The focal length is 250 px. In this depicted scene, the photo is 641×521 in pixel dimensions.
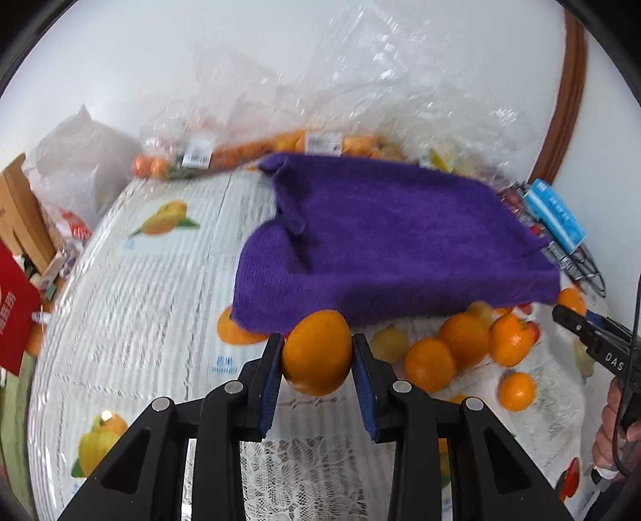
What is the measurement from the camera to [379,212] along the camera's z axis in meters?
0.263

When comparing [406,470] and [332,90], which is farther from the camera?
[332,90]

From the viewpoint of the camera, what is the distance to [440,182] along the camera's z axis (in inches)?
12.35

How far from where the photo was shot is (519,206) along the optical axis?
0.321 m

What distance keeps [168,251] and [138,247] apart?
0.137 ft

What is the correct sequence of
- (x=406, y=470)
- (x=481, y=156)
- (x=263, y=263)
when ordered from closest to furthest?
(x=406, y=470) → (x=263, y=263) → (x=481, y=156)

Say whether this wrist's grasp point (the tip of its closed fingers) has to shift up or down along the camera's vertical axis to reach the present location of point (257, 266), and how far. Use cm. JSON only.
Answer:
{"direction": "up", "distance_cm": 4.2}

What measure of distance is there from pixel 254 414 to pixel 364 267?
0.160 m

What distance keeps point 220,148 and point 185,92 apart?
0.715 ft

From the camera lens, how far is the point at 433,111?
258mm

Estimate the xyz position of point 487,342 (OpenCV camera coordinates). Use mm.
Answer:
(125, 47, 144)

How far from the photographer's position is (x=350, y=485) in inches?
3.98

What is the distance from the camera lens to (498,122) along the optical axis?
0.194 m

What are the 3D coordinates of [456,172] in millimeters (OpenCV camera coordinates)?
(227, -171, 326)

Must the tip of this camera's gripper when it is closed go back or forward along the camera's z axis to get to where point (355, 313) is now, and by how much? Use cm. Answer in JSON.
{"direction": "forward", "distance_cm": 3.0}

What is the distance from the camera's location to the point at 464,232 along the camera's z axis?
26.5 centimetres

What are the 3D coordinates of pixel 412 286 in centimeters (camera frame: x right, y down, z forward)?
(6.6, 0.5, 16.0)

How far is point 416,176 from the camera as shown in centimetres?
30.7

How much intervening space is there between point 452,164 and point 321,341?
1.208 feet

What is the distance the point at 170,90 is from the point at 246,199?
32.9cm

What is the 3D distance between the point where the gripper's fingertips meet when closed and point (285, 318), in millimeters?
35

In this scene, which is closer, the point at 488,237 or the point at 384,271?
the point at 384,271

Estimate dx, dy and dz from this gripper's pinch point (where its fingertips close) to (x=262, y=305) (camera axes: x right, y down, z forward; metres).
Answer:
(-0.035, -0.017, 0.027)

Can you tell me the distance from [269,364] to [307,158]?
260 millimetres

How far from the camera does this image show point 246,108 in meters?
0.225

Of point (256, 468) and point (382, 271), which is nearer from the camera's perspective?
point (256, 468)

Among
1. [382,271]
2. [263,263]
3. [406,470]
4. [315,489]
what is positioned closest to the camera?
[406,470]
